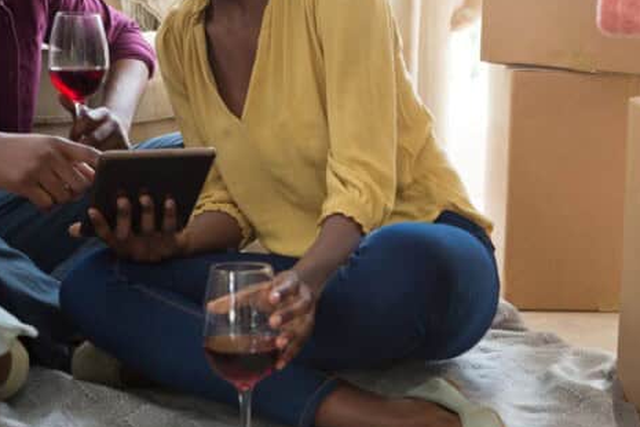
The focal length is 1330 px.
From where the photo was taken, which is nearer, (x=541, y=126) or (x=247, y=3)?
(x=247, y=3)

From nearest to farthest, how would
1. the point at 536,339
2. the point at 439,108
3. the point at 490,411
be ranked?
1. the point at 490,411
2. the point at 536,339
3. the point at 439,108

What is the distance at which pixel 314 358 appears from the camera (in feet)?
5.44

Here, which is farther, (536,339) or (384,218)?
(536,339)

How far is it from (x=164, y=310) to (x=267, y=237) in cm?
17

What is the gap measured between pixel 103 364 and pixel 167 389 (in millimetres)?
90

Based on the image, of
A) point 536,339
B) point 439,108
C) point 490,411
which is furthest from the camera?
point 439,108

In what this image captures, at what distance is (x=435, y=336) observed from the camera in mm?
1694

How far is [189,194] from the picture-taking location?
1563 millimetres

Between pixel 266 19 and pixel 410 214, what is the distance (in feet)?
1.01

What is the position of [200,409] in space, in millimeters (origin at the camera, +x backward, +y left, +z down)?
(-1720, 153, 251)

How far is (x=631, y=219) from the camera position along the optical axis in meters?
1.71

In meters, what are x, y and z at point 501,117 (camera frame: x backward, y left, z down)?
(-2.31, -0.32, -0.17)

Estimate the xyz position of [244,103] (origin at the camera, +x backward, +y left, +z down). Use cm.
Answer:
(-171, 10, -14)

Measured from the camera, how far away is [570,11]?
221 cm

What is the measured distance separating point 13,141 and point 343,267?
41 centimetres

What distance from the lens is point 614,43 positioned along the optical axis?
218 centimetres

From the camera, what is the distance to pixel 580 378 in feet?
6.01

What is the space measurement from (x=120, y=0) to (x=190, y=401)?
1.33 m

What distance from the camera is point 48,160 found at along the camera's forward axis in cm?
156

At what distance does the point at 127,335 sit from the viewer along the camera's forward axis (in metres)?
1.67

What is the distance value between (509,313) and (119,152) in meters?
0.89
